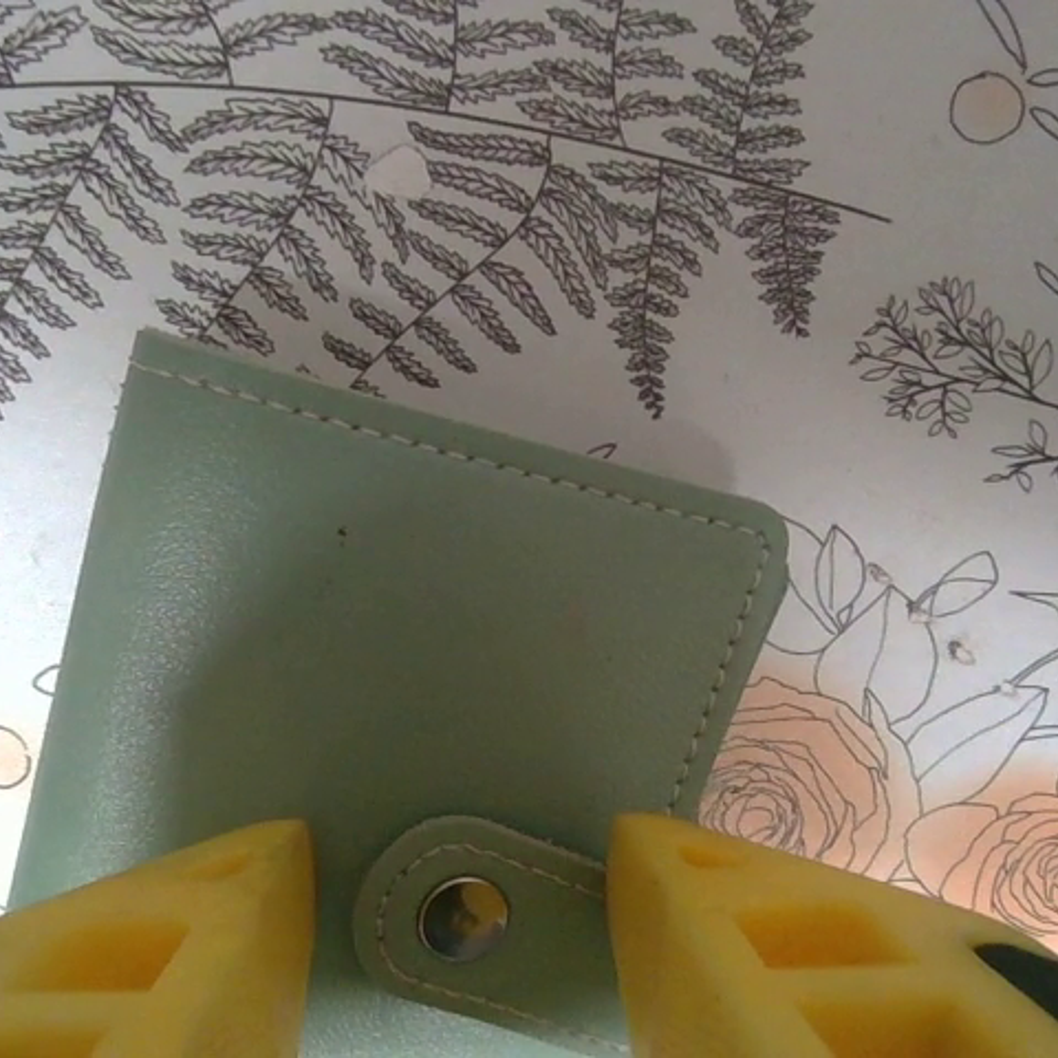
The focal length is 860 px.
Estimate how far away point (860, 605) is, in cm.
10.8
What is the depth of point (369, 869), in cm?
9.1
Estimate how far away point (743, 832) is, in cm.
11.3
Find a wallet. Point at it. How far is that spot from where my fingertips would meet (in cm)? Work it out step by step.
Where the fingertips would meet: pixel (462, 856), depth ≈ 9.3 cm
Wallet: pixel (441, 640), depth ≈ 8.8 cm
Ahead = object depth - fingertip depth = 8.8 - 9.3 = -0.5 cm
Right of the fingertips ≈ -0.2 cm
Down from the fingertips ≈ -2.4 cm
Total distance = √(ahead² + right² + down²) = √((-0.5)² + (-0.2)² + (-2.4)²) = 2.5 cm
